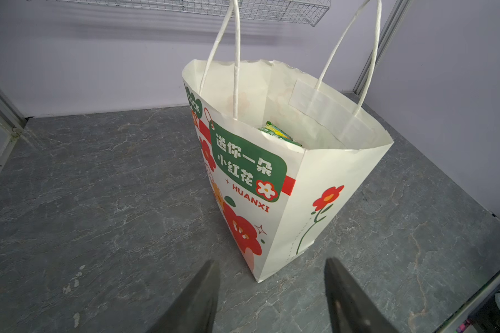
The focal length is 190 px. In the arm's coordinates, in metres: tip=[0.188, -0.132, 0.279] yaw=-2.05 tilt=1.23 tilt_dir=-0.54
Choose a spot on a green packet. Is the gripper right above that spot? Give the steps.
Green packet: pixel (275, 130)
Where the gripper would land: (236, 328)
Offset right in the picture ≈ 0.029 m
Offset up in the picture ≈ 0.226 m
Picture right, in the arm's axes = (cos(yaw), sin(yaw)) = (cos(-2.05), sin(-2.05)) = (-0.461, -0.887)
Picture up, in the arm's axes = (-sin(yaw), cos(yaw)) = (0.887, -0.461)
Move = offset right × picture right + offset up × picture up = 0.029 × (-0.461, -0.887) + 0.226 × (0.887, -0.461) = (0.187, -0.130) m
Goal = tip + move = (0.188, -0.132) + (0.187, -0.130) = (0.375, -0.262) m
Length of the move = √(0.187² + (-0.130)²) = 0.228 m
Lined up (within 0.02 m)? 0.228 ≥ 0.02, so no
